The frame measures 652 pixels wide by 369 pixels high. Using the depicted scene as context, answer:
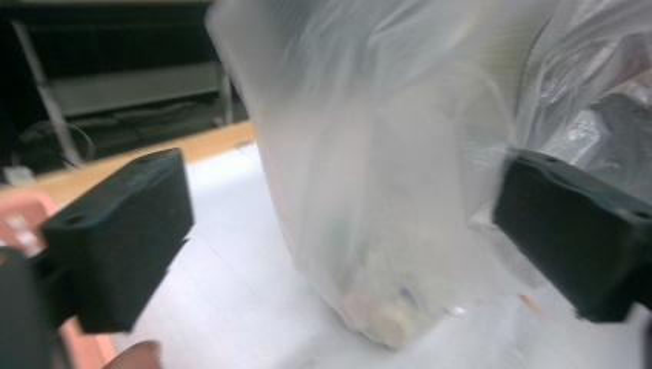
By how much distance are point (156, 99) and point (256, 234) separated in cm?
154.4

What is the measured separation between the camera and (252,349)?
241 millimetres

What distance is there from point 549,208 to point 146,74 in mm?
1765

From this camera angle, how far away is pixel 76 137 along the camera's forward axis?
141.7 centimetres

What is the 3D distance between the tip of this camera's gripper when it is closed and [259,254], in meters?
0.228

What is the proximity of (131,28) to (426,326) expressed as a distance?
5.410 ft

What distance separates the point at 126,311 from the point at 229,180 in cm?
34.7

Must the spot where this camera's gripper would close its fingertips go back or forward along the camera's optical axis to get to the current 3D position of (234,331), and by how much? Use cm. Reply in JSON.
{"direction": "forward", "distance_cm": 14.4}

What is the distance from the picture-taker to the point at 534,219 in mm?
80

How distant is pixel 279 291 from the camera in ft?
0.929

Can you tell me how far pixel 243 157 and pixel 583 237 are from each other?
417mm

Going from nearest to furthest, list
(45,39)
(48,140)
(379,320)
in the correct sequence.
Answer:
(379,320)
(45,39)
(48,140)

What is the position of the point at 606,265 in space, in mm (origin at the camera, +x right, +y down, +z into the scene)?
(53, 15, 63)

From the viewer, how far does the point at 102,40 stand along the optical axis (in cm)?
135.0

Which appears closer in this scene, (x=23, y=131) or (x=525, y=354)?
(x=525, y=354)

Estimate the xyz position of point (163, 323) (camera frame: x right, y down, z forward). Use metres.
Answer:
(-0.123, 0.105, 0.251)

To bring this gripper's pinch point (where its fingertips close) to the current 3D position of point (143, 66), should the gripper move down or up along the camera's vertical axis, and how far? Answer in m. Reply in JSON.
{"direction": "up", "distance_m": 0.530}

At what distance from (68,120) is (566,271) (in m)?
1.775

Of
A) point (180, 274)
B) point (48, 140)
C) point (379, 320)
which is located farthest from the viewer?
point (48, 140)

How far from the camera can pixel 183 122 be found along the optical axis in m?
1.898

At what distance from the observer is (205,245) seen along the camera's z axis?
0.317 meters

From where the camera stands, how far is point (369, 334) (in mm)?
247

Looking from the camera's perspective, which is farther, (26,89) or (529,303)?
(26,89)

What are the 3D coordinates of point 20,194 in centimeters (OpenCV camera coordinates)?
(-21.2, 0.7, 22.9)

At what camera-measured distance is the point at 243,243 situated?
12.70 inches

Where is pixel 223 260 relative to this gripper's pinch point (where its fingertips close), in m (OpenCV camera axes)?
(-0.098, 0.074, 0.197)

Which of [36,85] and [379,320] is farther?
[36,85]
